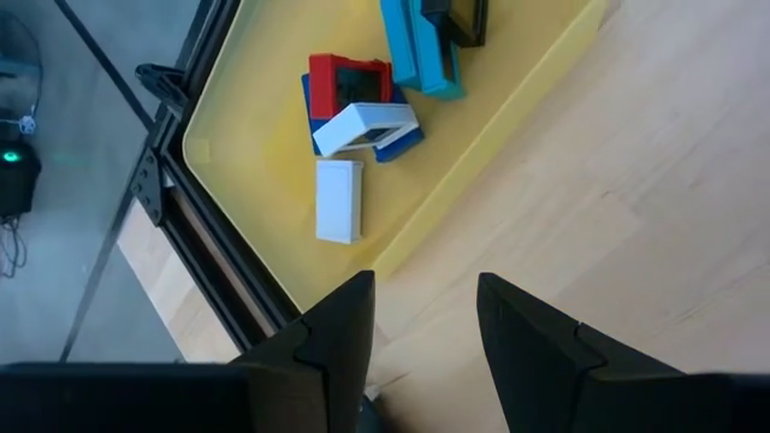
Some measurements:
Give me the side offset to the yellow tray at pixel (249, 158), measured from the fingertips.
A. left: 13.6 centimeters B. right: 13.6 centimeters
A
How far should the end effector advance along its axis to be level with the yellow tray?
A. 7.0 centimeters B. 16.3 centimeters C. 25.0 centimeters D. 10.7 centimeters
C
